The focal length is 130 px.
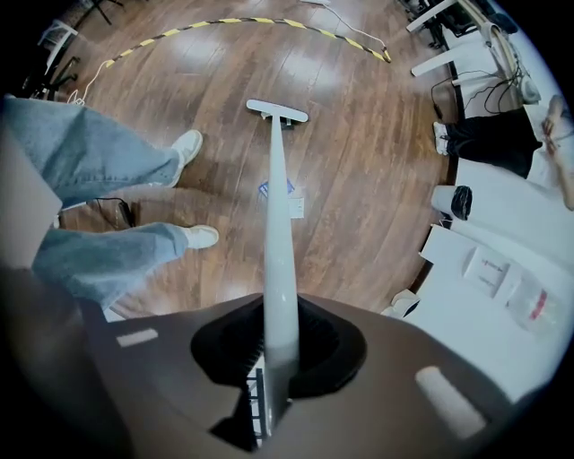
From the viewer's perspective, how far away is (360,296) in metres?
0.901

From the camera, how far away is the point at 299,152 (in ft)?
1.733

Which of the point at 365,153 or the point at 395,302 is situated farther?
the point at 395,302

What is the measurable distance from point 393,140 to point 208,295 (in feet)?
4.533

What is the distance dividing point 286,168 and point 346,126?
358 mm

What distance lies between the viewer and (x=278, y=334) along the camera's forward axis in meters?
0.075

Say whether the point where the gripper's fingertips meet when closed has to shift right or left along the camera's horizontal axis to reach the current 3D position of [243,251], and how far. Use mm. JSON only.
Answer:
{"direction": "left", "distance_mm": 188}

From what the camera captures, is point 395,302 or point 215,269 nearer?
point 215,269

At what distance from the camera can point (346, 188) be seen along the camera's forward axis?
611mm

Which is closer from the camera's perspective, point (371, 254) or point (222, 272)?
point (222, 272)

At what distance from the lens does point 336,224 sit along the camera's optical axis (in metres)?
0.663

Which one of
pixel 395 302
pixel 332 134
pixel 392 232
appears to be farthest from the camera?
pixel 395 302

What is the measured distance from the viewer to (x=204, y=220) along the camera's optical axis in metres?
0.553

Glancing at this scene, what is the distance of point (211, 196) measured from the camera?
528 mm

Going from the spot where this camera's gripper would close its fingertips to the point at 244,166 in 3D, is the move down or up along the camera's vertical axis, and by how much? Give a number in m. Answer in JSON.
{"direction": "up", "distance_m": 0.298}

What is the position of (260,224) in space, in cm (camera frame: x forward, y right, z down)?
(60.1, -10.6, -0.9)

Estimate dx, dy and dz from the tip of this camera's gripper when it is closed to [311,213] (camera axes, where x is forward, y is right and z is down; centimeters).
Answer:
(51.6, 13.5, -11.3)

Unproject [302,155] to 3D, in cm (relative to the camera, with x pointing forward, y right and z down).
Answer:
(53.4, 7.8, -30.2)

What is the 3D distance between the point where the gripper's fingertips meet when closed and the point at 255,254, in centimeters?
55.8

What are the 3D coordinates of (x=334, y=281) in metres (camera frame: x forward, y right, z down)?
(0.789, 0.319, 0.343)

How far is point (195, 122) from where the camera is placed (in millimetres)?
418

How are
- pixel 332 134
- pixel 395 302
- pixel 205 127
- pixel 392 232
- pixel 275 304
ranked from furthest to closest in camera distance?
pixel 395 302, pixel 392 232, pixel 332 134, pixel 205 127, pixel 275 304

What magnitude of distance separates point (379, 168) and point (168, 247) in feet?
3.373

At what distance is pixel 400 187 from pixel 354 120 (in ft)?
1.590

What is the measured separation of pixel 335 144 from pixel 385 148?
0.318m

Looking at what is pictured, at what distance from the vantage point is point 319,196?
0.603m

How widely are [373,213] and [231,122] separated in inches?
32.63
